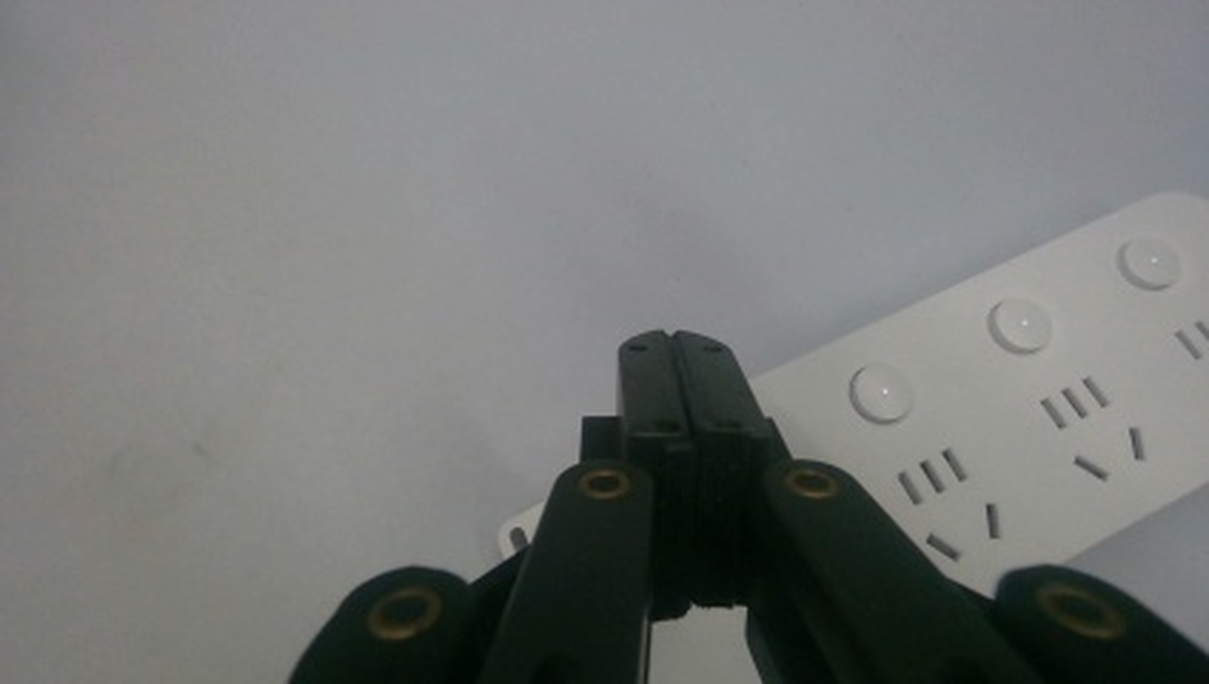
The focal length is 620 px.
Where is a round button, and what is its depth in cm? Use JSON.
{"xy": [882, 397], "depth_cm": 14.9}
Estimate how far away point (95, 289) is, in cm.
19.2
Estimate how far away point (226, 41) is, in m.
0.229
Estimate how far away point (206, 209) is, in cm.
20.3
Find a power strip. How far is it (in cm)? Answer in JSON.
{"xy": [1005, 406], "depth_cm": 14.9}
